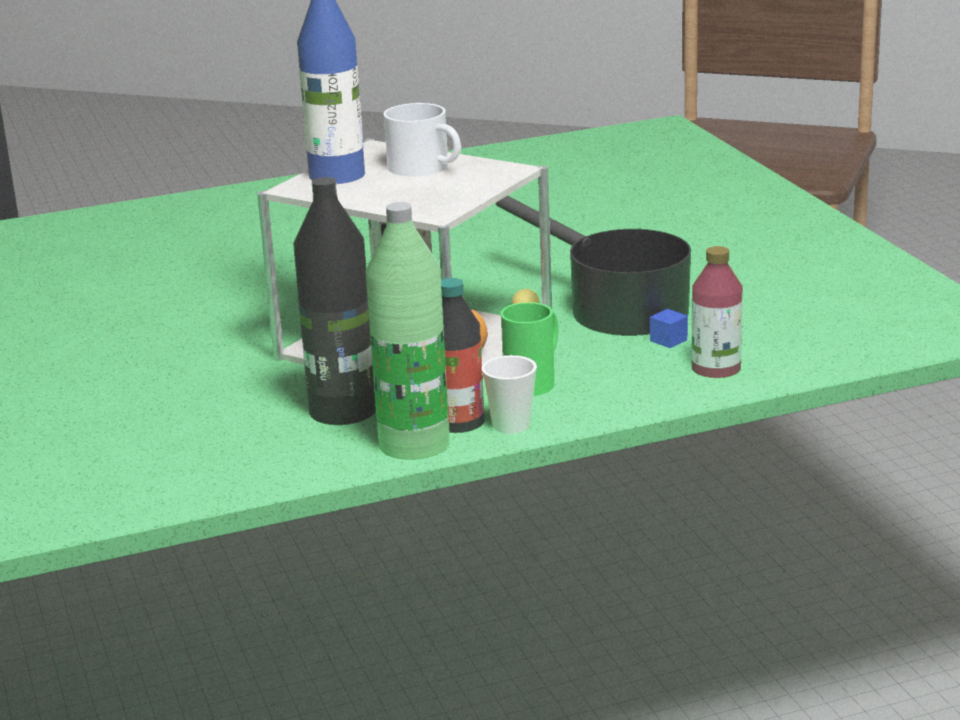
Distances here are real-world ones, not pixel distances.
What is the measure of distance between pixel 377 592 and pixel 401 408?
1010mm

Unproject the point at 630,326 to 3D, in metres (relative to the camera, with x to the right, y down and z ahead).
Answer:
(0.208, -0.046, 2.460)

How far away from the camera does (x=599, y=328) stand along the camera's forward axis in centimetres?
247.9

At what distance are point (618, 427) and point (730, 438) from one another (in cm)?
136.3

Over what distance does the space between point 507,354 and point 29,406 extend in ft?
2.08

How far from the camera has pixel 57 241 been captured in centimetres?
290.0

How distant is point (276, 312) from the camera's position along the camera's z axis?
2.41 meters

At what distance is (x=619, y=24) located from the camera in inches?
206.20

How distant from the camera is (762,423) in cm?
359.3

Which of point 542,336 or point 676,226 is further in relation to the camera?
point 676,226

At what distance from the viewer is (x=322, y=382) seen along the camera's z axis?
2.24 metres

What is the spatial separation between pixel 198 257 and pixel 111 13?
327.3 cm

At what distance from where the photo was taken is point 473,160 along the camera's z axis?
2.43m

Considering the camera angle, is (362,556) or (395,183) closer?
(395,183)

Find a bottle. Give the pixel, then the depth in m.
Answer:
[407, 341], 2.098 m

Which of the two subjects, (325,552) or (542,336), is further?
(325,552)

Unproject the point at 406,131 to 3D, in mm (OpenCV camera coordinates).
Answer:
(-97, -302, 2353)

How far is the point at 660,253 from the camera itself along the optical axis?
257.2 cm
